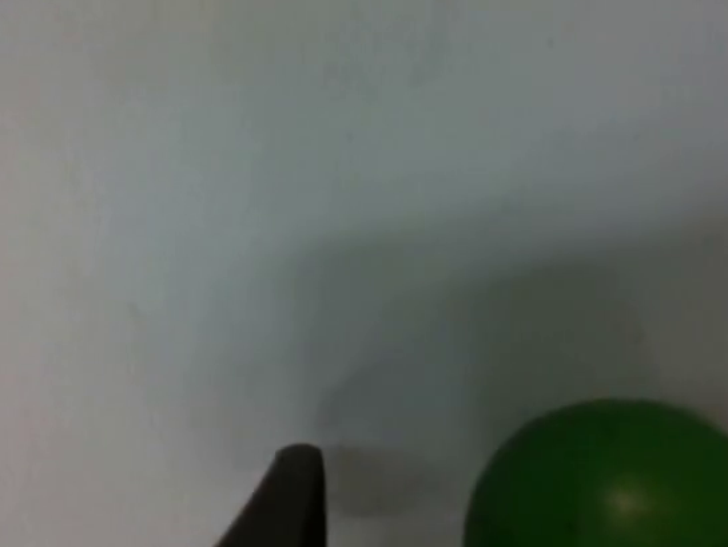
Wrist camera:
From the camera, how far is point (x=565, y=278)? Round it. Don't use digits. Answer: thirteen centimetres
How far apart, point to point, are point (x=218, y=328) and the green ball near (x=627, y=495)? Round it. Don't use digits. Answer: six centimetres
Please tell me the depth of point (x=370, y=34) as seen from the camera. Round it. Don't use digits. Answer: eleven centimetres
Depth estimate for the green ball near (x=627, y=495), please. Round it. Don't use digits. Answer: eleven centimetres
Now find how far point (x=291, y=324) is from point (x=6, y=471). Round it. Don't use digits. Answer: five centimetres
